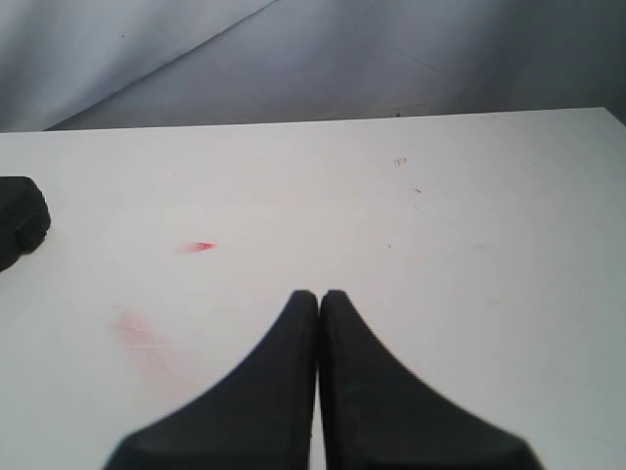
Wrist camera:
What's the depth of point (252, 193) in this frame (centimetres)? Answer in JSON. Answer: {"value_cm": 53.4}
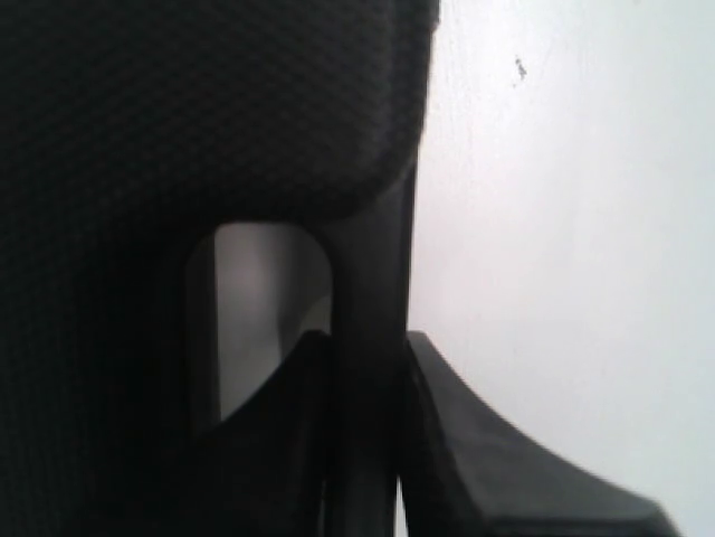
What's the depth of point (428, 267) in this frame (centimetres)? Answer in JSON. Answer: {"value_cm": 14.1}
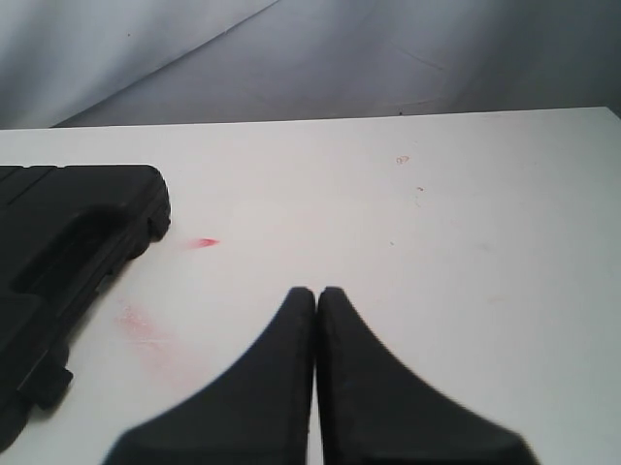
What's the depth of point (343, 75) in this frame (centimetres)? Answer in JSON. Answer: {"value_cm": 94.3}
